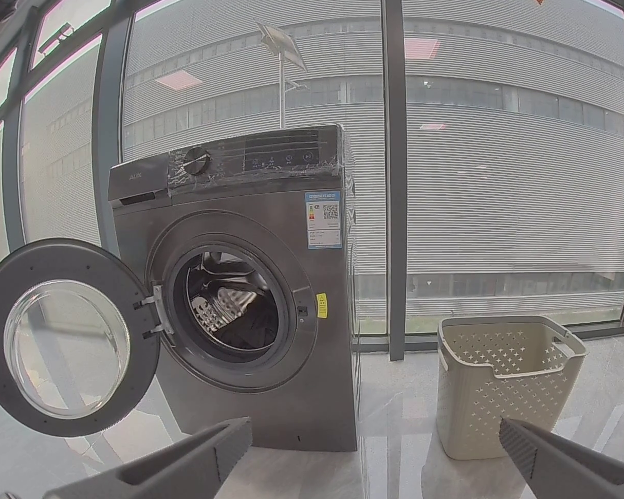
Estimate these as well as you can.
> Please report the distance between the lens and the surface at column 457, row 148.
Close to 96.3 cm.
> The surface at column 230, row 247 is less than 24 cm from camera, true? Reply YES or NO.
NO
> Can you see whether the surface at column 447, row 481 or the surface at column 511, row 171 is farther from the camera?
The surface at column 511, row 171.
